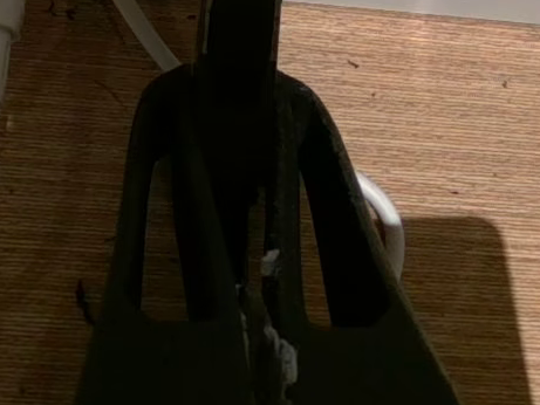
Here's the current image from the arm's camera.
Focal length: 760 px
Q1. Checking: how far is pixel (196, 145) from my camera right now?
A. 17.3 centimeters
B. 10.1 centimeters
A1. B.

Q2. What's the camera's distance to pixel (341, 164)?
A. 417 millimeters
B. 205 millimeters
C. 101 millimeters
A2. C.

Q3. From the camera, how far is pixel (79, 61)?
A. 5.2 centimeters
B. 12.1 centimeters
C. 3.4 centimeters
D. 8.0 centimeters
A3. B.

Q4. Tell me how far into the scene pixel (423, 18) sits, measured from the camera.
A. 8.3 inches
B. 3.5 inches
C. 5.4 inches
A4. C.

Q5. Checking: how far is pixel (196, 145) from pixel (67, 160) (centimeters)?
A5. 2.8 centimeters.

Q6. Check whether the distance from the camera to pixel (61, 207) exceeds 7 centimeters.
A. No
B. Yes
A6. B.

